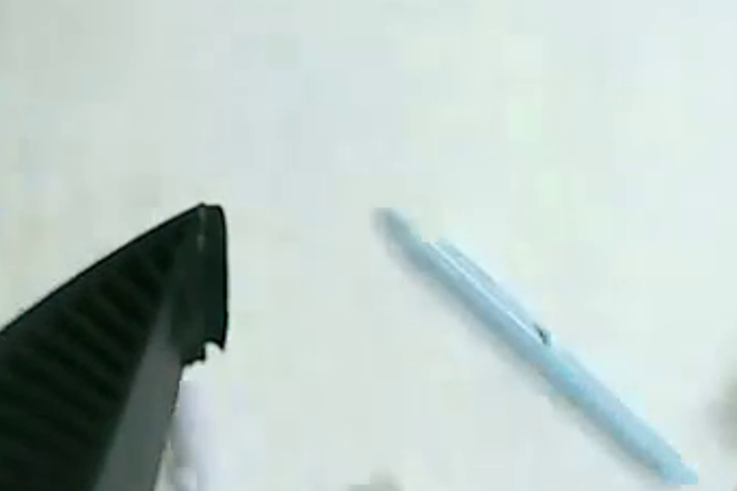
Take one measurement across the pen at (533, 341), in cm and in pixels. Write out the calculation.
Real size ~ 13.8 cm
Endpoints: (385, 210), (692, 483)
Size in pixels = sqrt((692 - 385)**2 + (483 - 210)**2) = 411 px
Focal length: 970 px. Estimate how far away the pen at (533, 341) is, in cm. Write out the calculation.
Depth = focal length * real size / size in pixels = 970 * 13.8 / 411 = 32.6 cm
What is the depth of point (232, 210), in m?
0.335
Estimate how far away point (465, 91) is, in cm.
36.0
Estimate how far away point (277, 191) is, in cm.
33.9
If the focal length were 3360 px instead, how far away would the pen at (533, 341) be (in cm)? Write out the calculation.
Depth = focal length * real size / size in pixels = 3360 * 13.8 / 411 = 112.8 cm
